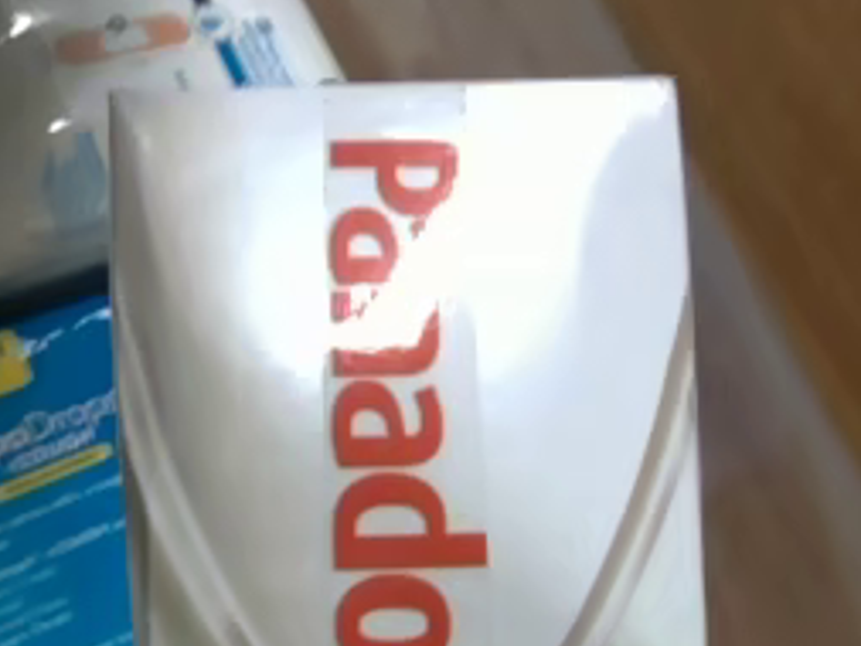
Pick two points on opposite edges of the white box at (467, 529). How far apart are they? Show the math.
True span ≈ 4.0 cm
Endpoints: (139, 544), (696, 520)
Apparent span = √((696 - 139)² + (544 - 520)²) = 558 px
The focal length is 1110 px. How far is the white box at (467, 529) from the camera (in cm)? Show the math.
Distance = focal length · true span / apparent span = 1110 · 4.0 / 558 = 8.0 cm
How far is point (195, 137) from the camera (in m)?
0.081
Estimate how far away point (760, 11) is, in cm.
32.4
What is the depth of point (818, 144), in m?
0.316
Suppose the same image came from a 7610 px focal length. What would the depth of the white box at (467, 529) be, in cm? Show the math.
Distance = focal length · true span / apparent span = 7610 · 4.0 / 558 = 54.6 cm
